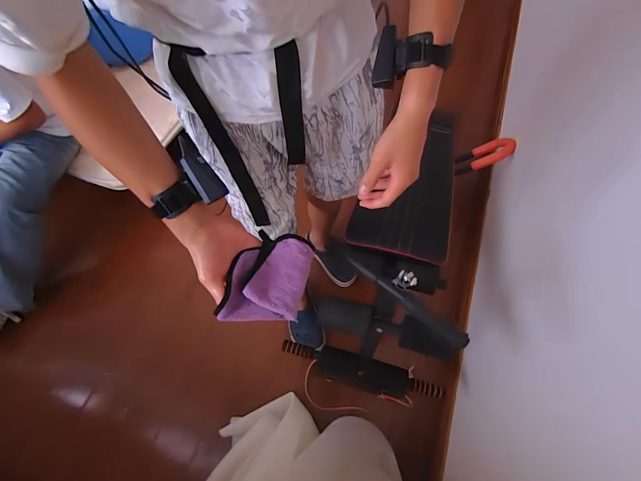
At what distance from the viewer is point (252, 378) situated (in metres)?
1.10

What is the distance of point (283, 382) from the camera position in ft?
3.51

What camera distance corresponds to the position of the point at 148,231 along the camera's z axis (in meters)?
1.63

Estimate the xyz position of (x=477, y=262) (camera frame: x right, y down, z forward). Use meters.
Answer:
(0.601, 0.085, 1.228)

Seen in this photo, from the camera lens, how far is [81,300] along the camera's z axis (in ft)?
4.51

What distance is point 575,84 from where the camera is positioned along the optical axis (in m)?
1.25

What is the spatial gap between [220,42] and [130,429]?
161.8cm

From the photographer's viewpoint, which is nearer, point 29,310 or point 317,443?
point 317,443

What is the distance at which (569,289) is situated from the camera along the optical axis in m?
0.65

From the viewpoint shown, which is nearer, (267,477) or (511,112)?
(267,477)

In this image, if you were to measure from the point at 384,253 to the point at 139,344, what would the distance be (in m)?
1.33

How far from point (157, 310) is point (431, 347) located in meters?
1.45

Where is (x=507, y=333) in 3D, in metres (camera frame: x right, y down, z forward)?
(0.477, 0.238, 0.819)

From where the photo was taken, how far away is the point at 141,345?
1.55 metres

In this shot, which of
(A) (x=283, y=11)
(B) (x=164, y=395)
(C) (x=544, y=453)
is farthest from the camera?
(B) (x=164, y=395)

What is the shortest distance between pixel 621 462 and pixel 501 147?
42.29 inches

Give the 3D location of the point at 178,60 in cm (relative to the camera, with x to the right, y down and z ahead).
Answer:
(-19.0, -24.0, 42.9)

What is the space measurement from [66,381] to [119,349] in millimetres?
225

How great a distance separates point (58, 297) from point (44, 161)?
21.34 inches

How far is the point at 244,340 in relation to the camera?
1.19m

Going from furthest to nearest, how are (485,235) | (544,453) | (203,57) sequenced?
1. (485,235)
2. (544,453)
3. (203,57)

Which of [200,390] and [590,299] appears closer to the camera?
[590,299]

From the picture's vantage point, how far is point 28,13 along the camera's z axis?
9.87 inches
